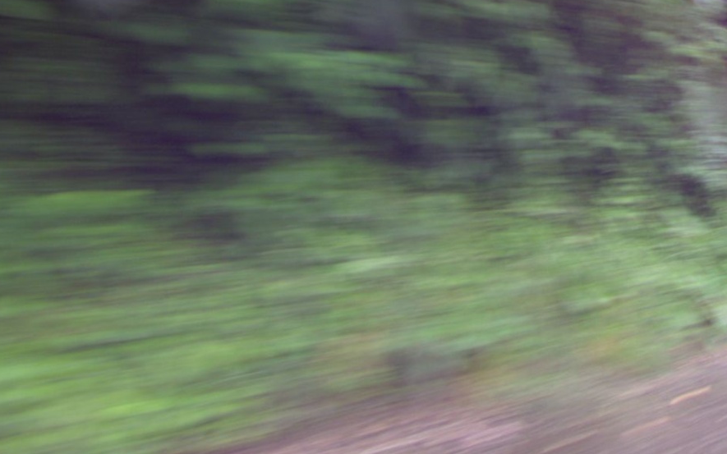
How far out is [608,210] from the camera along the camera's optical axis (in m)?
5.39

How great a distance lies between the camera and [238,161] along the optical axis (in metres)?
4.14

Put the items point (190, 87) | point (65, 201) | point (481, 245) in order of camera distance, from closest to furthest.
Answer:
point (65, 201), point (190, 87), point (481, 245)

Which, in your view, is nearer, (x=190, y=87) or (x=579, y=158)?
(x=190, y=87)

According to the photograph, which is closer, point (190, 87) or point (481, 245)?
point (190, 87)

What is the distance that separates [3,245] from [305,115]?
161 cm

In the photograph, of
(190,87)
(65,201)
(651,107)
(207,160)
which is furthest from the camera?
(651,107)

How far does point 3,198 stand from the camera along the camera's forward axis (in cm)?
346

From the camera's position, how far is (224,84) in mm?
3731

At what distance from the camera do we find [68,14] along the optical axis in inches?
148

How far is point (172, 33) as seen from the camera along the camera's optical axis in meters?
3.54

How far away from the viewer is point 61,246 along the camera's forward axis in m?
3.44

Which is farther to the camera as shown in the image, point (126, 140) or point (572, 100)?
point (572, 100)

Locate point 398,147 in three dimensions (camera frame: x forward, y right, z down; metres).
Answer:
(4.73, 0.21, -0.45)

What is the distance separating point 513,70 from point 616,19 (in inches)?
43.4

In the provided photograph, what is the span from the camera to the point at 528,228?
4645mm

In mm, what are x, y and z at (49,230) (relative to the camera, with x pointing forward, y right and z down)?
(3617, -1272, 1)

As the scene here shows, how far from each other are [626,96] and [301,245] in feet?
9.84

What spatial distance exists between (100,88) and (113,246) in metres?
0.68

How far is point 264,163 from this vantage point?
4.17m

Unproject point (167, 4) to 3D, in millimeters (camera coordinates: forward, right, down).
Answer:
(3765, -870, -968)

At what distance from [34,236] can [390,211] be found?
1.80 meters

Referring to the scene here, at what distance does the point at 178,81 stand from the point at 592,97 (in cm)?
268
